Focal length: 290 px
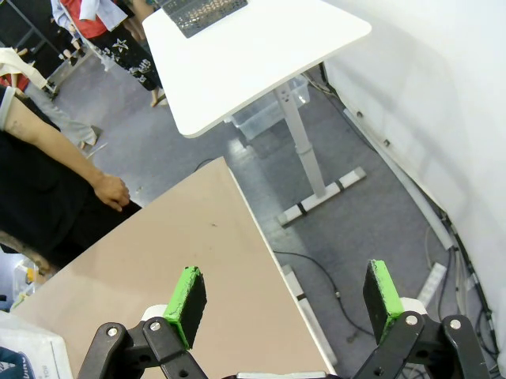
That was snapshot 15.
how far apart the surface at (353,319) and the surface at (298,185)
0.83m

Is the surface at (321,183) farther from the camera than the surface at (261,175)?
No

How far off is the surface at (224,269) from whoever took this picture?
0.47m

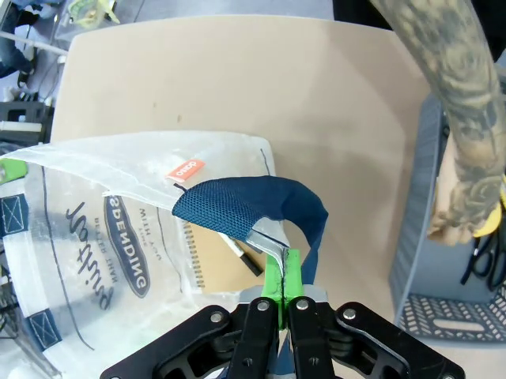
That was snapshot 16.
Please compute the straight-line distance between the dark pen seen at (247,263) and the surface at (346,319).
0.22m

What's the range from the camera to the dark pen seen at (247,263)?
0.31m

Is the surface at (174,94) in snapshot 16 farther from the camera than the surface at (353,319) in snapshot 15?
No

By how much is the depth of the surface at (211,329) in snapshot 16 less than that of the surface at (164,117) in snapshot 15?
2.38m

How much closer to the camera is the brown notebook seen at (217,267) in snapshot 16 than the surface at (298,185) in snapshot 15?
1.38m

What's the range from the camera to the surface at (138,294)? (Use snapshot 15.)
0.51m

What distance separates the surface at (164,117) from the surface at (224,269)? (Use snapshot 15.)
2.29m

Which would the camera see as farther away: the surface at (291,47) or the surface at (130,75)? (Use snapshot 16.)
The surface at (130,75)

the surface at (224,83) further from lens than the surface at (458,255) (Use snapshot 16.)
Yes

